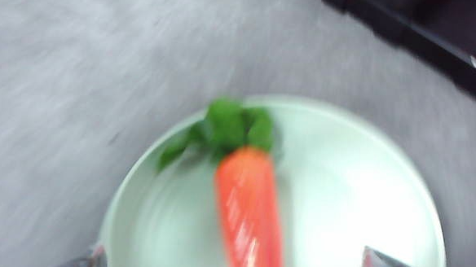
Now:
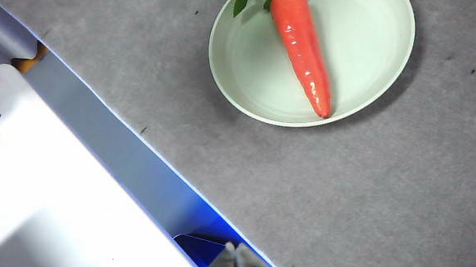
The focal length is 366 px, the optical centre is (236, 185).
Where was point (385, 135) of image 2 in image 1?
out of view
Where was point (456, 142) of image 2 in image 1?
out of view
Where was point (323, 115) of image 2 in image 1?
out of view
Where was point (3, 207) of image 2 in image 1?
out of view
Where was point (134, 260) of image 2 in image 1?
out of view
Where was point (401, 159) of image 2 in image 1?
out of view
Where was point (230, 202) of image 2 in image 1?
out of view
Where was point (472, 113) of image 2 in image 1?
out of view
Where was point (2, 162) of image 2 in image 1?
out of view
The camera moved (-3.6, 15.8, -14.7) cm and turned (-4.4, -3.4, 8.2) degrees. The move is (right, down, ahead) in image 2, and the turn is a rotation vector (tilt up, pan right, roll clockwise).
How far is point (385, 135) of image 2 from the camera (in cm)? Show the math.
In image 1: out of view, so can't triangulate
Depth by eye ≈ 34.1 cm
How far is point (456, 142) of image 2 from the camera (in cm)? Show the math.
In image 1: out of view, so can't triangulate
Depth by eye ≈ 32.4 cm
